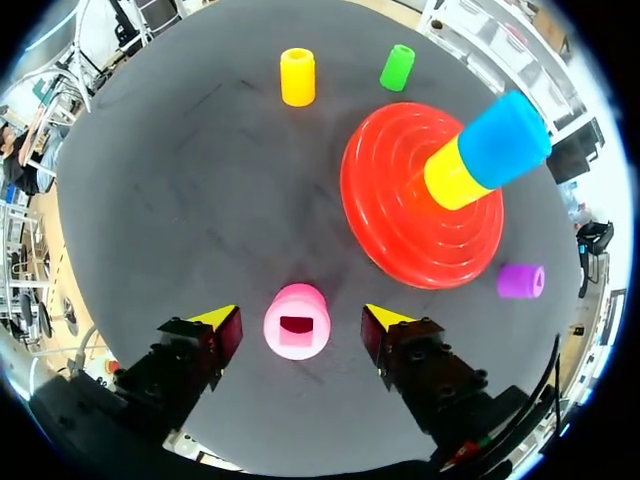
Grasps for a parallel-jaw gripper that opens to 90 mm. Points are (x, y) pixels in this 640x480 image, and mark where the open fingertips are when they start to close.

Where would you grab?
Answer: [[257, 309], [340, 320]]

